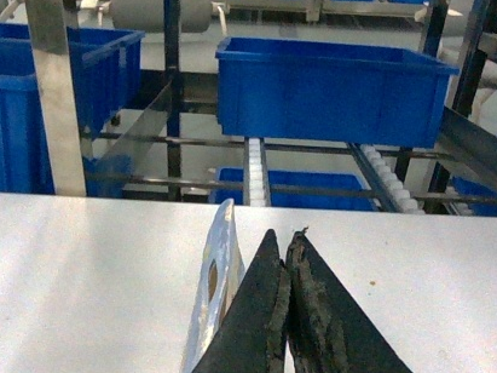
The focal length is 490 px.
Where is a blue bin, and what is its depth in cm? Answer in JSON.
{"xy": [259, 98], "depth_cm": 92.9}
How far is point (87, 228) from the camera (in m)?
0.526
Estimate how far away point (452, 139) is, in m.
1.021
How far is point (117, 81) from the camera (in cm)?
99.1
